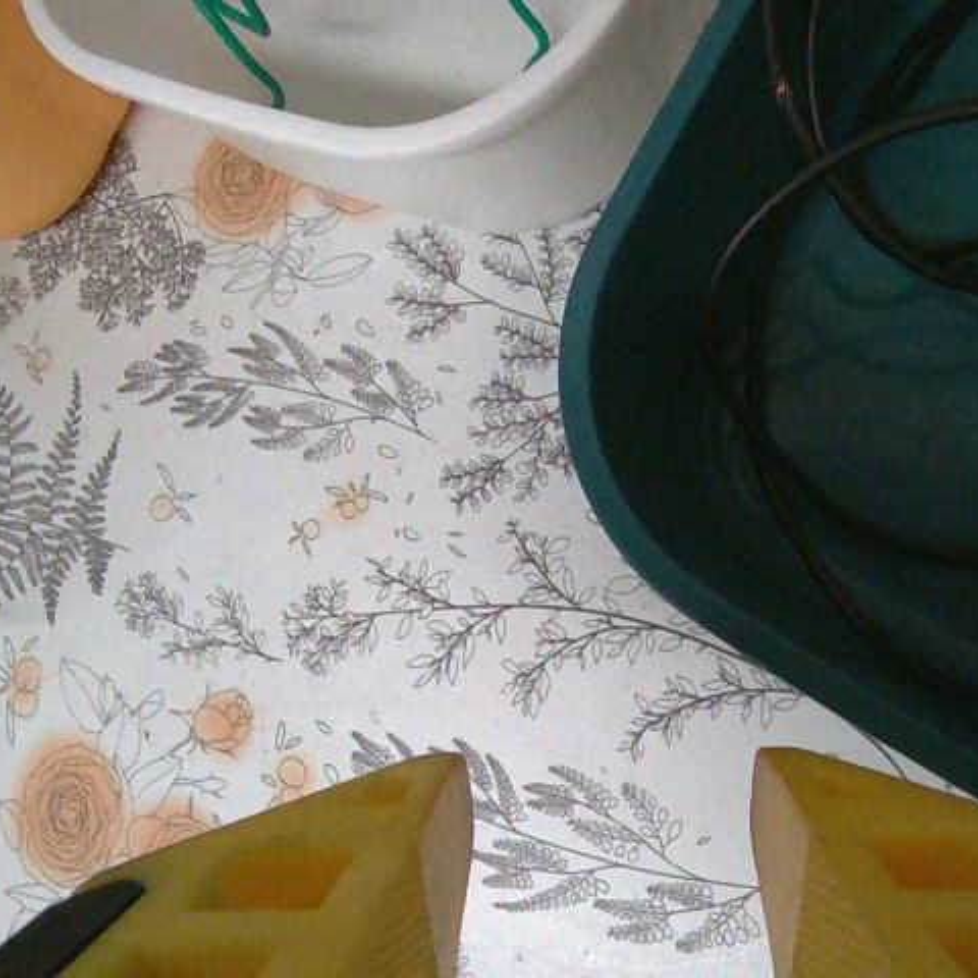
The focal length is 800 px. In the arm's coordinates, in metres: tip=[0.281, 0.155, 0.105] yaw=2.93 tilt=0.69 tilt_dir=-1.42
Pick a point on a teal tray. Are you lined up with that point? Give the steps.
Teal tray: pixel (919, 396)
Where the gripper would land if it went straight down: (722, 720)
Offset right in the image ≈ 0.047 m
Offset up in the image ≈ 0.070 m
Image right, in the arm's axes = (cos(yaw), sin(yaw)) = (cos(2.93), sin(2.93)) = (-0.978, 0.210)
Image up, in the arm's axes = (-sin(yaw), cos(yaw)) = (-0.210, -0.978)
Move = offset right · image right + offset up · image up = 0.047 · (-0.978, 0.210) + 0.070 · (-0.210, -0.978) = (-0.061, -0.059) m
New position = tip + move = (0.281, 0.155) + (-0.061, -0.059) = (0.220, 0.096) m
Distance to move = √((-0.061)² + (-0.059)²) = 0.085 m
Lined up (within 0.02 m)? 0.085 ≥ 0.02, so no
